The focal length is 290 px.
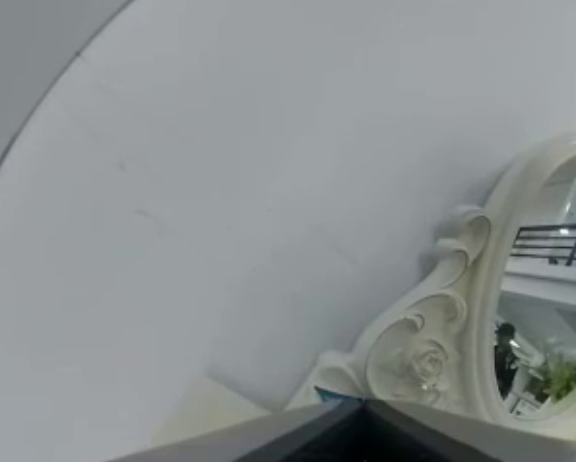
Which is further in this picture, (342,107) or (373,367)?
(342,107)

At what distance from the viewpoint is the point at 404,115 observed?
460mm

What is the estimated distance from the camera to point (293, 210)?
0.453m

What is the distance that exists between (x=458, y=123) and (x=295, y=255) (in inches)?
14.68

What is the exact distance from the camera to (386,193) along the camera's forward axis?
44.9 centimetres

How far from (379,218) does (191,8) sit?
52.8 cm

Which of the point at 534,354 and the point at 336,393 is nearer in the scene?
the point at 336,393

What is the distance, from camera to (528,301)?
44.8 cm

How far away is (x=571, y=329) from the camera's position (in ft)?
1.462

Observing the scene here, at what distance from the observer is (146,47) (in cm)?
49.6

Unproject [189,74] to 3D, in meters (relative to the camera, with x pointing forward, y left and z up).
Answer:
(0.485, 0.177, 0.266)

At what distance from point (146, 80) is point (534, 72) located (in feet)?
2.546

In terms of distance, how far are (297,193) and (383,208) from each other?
0.137 metres

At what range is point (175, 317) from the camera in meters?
0.445

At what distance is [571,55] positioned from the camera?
46.4cm

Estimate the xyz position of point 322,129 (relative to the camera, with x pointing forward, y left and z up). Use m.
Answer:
(0.464, -0.052, 0.165)

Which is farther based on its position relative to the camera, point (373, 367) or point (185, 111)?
point (185, 111)
